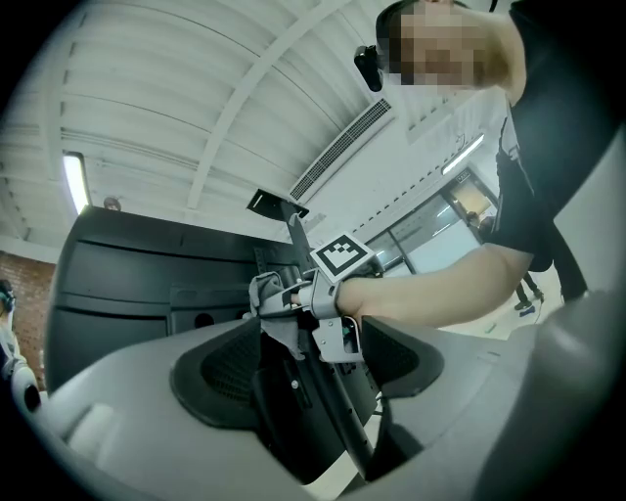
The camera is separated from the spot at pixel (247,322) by 7.6cm.
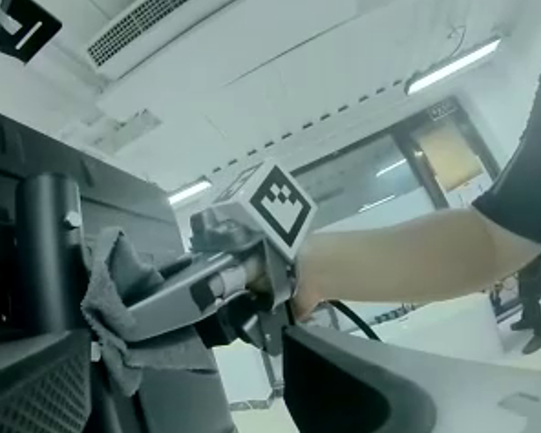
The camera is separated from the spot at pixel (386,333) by 315.8cm.
